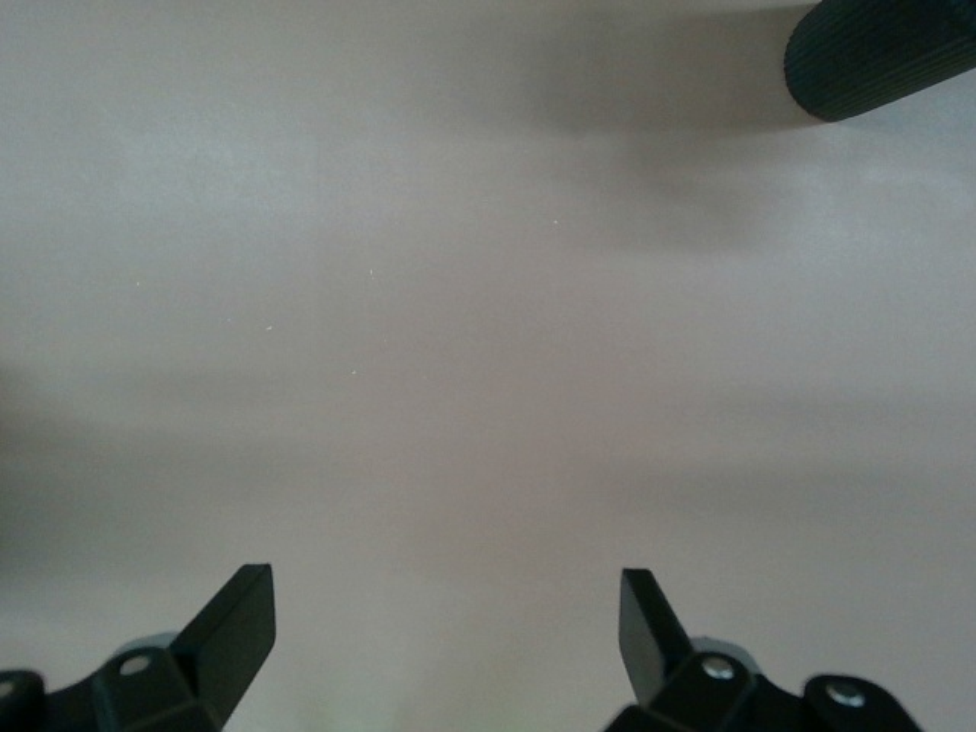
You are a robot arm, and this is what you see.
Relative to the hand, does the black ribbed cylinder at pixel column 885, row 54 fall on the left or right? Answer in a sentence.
The black ribbed cylinder at pixel column 885, row 54 is positioned to the gripper's right.

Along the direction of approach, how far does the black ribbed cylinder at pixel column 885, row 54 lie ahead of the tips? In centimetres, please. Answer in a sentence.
In the gripper's forward direction, the gap from the tips to the black ribbed cylinder at pixel column 885, row 54 measures 21.6 cm.

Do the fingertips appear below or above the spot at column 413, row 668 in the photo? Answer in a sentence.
The fingertips appear above the spot at column 413, row 668 in the photo.

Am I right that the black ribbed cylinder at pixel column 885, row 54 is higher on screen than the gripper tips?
Yes.

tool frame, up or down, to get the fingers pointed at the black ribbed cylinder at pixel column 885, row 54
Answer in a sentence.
For pointing at the black ribbed cylinder at pixel column 885, row 54, the required vertical shift in the gripper's frame is up.

